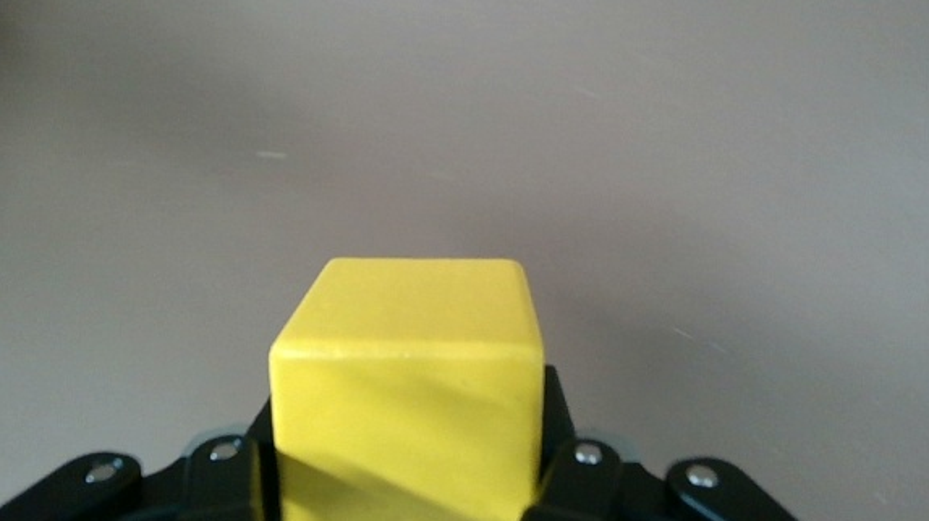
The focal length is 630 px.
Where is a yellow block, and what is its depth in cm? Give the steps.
Location: (408, 361)
Opposite edges: (272, 407), (541, 407)
Size in the image = 541 − 272 = 269 px
Physical size ≈ 5.2 cm
Distance = focal length × physical size ÷ size in the image = 630 × 5.2 ÷ 269 = 12.2 cm
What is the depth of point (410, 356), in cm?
11.8
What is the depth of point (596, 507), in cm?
9.8
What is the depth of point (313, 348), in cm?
11.9
